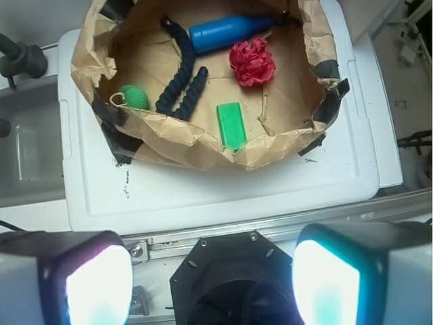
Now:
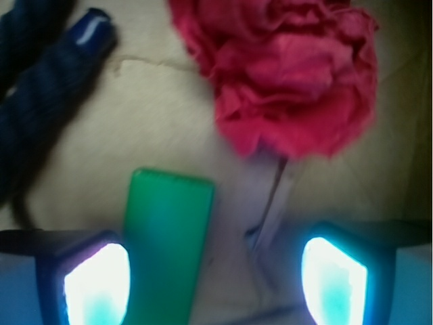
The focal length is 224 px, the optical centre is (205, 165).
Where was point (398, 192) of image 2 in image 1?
[300, 95]
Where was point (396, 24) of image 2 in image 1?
[284, 50]
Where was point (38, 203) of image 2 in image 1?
[192, 123]
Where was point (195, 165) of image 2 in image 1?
[237, 102]
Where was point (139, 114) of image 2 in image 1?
[218, 92]
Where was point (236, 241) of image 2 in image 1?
[255, 120]
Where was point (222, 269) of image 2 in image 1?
[253, 130]
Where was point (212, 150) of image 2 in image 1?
[241, 97]
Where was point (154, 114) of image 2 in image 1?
[222, 91]
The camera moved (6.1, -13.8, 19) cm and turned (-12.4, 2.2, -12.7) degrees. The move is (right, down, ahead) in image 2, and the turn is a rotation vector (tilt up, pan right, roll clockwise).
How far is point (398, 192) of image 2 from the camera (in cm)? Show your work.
Same point in image 1: (300, 95)
Lens distortion: too large to triangulate
Estimated depth ≈ 8.6 cm
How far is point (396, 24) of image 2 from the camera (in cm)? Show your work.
Same point in image 1: (284, 50)
Lens distortion: too large to triangulate
Estimated depth ≈ 7.8 cm
